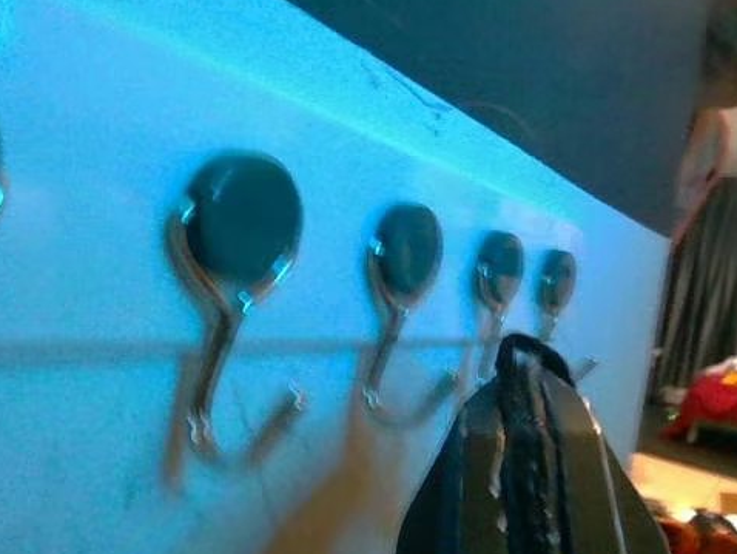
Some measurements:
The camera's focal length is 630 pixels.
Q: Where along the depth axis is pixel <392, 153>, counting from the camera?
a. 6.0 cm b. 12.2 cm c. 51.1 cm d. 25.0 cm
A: b
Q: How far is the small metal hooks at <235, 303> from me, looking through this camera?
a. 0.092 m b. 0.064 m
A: a
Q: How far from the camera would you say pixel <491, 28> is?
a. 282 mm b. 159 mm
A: b
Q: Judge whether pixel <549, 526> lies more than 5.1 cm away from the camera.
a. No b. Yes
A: b
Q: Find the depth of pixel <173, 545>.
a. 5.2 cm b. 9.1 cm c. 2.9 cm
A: b
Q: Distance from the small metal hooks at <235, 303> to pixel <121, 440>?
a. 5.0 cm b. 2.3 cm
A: b
